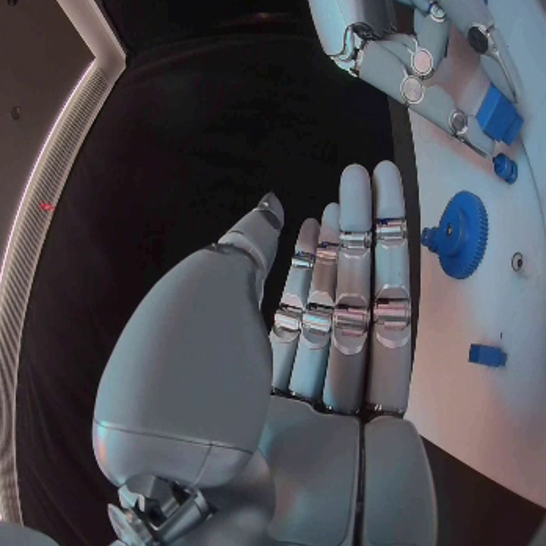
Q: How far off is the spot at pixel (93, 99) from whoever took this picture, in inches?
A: 33.2
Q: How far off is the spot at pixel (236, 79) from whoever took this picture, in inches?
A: 27.6
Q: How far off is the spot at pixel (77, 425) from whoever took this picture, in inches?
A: 20.4
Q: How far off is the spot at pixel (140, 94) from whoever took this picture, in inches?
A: 32.2
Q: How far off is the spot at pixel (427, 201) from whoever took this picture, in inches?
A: 8.5
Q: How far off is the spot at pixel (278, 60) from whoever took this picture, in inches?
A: 26.8
